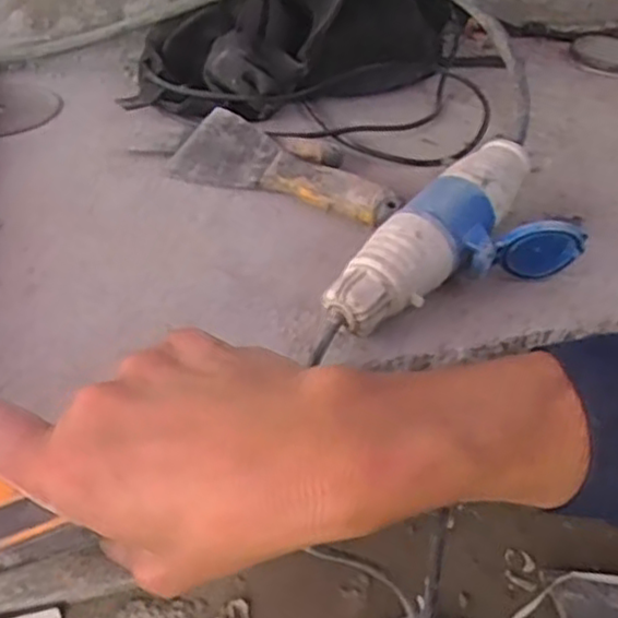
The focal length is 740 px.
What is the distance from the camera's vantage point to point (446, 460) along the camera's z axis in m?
0.27

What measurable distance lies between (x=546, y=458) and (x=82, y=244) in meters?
0.32

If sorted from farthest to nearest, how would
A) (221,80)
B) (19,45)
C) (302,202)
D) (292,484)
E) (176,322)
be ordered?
(19,45) → (221,80) → (302,202) → (176,322) → (292,484)

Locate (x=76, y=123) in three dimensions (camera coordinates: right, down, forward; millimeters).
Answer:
(-197, -158, 613)

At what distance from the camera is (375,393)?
285mm

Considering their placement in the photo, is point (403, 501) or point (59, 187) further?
point (59, 187)

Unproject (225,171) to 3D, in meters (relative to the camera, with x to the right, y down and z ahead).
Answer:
(-0.062, -0.102, 0.538)

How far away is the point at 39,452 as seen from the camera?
27.7cm

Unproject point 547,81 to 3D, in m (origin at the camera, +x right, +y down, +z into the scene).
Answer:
(0.242, -0.232, 0.727)

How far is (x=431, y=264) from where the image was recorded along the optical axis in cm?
41.0

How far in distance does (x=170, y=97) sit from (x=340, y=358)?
31.9cm

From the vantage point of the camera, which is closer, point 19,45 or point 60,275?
point 60,275

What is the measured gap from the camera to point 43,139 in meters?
0.59

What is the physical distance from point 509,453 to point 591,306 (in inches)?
7.93

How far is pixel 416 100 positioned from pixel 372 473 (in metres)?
0.49

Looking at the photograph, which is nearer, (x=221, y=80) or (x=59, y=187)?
(x=59, y=187)

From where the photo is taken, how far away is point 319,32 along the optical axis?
0.59m

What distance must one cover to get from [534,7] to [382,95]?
0.28 m

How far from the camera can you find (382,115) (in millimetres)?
663

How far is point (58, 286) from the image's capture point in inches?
17.13

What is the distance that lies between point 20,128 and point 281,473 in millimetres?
463

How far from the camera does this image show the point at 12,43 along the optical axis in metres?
0.69

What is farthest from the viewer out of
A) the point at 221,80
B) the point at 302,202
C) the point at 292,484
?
the point at 221,80
